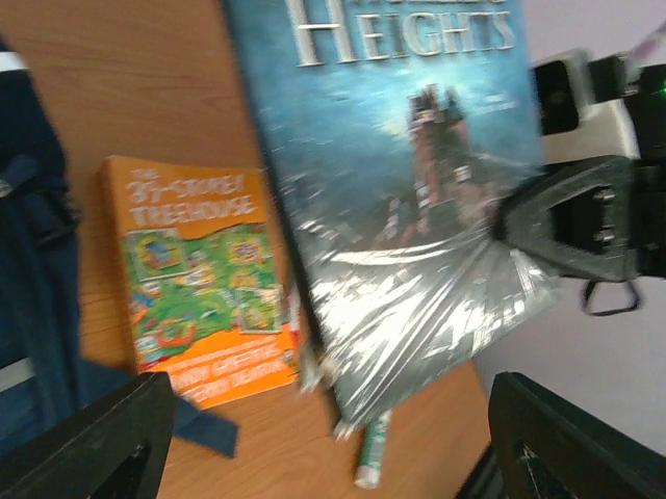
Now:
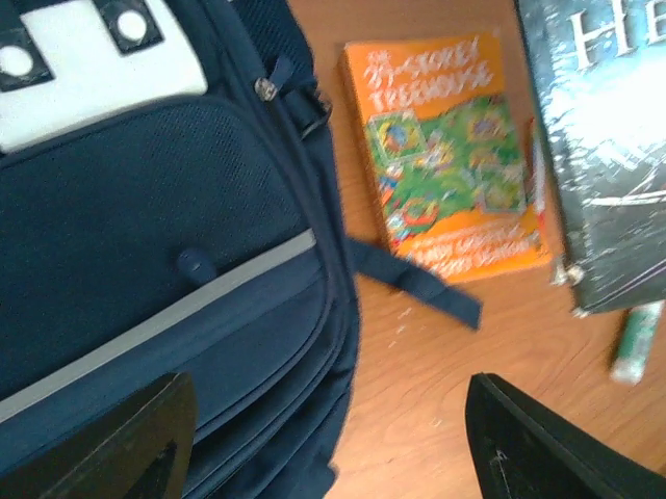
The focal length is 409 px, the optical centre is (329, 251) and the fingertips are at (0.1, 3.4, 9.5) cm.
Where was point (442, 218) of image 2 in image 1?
[200, 339]
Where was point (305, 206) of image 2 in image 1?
[23, 328]
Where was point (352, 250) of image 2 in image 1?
[90, 376]
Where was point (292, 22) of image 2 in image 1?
[44, 122]
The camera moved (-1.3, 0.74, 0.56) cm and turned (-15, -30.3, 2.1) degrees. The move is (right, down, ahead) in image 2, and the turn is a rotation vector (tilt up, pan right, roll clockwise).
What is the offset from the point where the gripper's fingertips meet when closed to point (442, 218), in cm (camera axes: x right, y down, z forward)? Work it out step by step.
Same point in image 1: (200, 339)
Lens distortion: small, but the shift is too small to rely on once the turn is undone
Estimated depth ≈ 30.4 cm
Right of the camera = (x − centre x) × depth / focal length = (442 − 329) × 30.4 / 409 = 8.4 cm
Down from the camera = (y − centre y) × depth / focal length = (218 − 251) × 30.4 / 409 = -2.5 cm
From the fingertips = (right, down, depth) − fingertips = (8.4, -2.5, 30.4) − (0.1, 3.4, 9.5) = (8.3, -5.9, 20.9) cm
Between the fingers? no
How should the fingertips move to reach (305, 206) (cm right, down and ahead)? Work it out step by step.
Same point in image 1: (23, 328)
Lens distortion: small, but the shift is too small to rely on once the turn is undone
Estimated depth ≈ 23.0 cm
Right of the camera = (x − centre x) × depth / focal length = (305 − 329) × 23.0 / 409 = -1.3 cm
Down from the camera = (y − centre y) × depth / focal length = (206 − 251) × 23.0 / 409 = -2.5 cm
From the fingertips = (right, down, depth) − fingertips = (-1.3, -2.5, 23.0) − (0.1, 3.4, 9.5) = (-1.4, -5.9, 13.5) cm
Between the fingers? no
